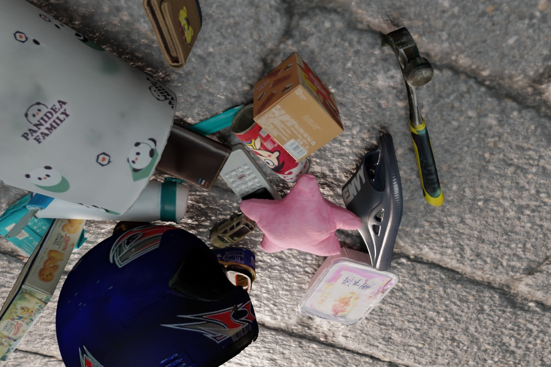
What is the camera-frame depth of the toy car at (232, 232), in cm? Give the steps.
Edge pixels: (211, 243), (251, 219)
Physical span across the line of sight ~ 8.2 cm
Span in the image = sqrt((251 - 211)**2 + (243 - 219)**2) = 47 px
Focal length ~ 470 px
Depth = focal length * physical span / span in the image = 470 * 8.2 / 47 = 82.0 cm
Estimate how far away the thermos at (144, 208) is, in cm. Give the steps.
Edge pixels: (39, 210), (185, 213)
Physical span across the line of sight ~ 22.2 cm
Span in the image = sqrt((185 - 39)**2 + (213 - 210)**2) = 146 px
Depth = focal length * physical span / span in the image = 470 * 22.2 / 146 = 71.5 cm
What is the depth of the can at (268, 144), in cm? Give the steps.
Edge pixels: (237, 113), (300, 176)
Physical span across the line of sight ~ 13.2 cm
Span in the image = sqrt((300 - 237)**2 + (176 - 113)**2) = 89 px
Depth = focal length * physical span / span in the image = 470 * 13.2 / 89 = 69.7 cm
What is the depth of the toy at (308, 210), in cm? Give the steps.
Edge pixels: (244, 214), (356, 215)
Physical span across the line of sight ~ 18.0 cm
Span in the image = sqrt((356 - 244)**2 + (215 - 214)**2) = 112 px
Depth = focal length * physical span / span in the image = 470 * 18.0 / 112 = 75.5 cm
